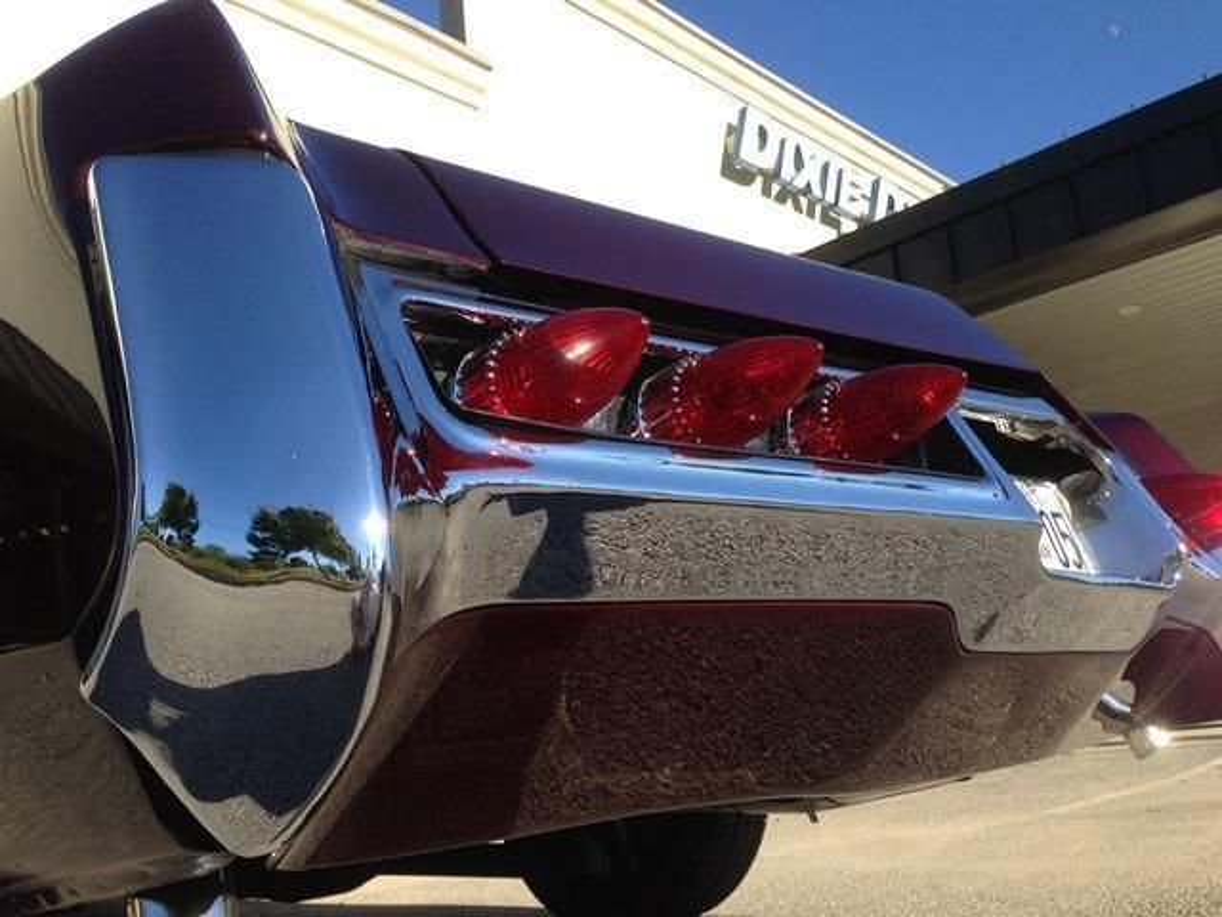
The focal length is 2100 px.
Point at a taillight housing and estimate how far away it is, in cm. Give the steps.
Location: (556, 367)
Edge pixels: (455, 396), (648, 339)
Size in pixels = √((648 − 455)² + (396 − 339)²) = 201 px
True size ≈ 14.0 cm
Depth = focal length × true size ÷ size in pixels = 2100 × 14.0 ÷ 201 = 146.3 cm
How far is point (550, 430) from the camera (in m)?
1.436
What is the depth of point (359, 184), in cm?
148.8
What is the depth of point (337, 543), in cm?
130.0
